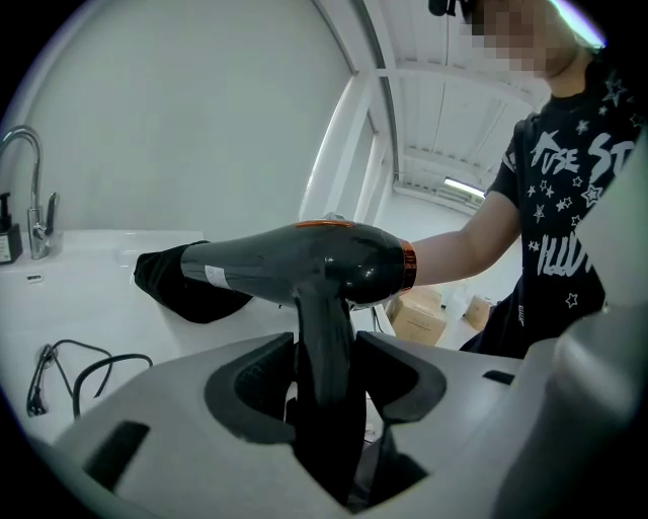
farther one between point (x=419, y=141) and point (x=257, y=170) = Point (x=419, y=141).
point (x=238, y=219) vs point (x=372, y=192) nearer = Point (x=238, y=219).
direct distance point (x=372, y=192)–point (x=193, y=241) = 216 cm.
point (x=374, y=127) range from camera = 177 cm.
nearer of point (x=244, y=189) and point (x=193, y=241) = Point (x=193, y=241).
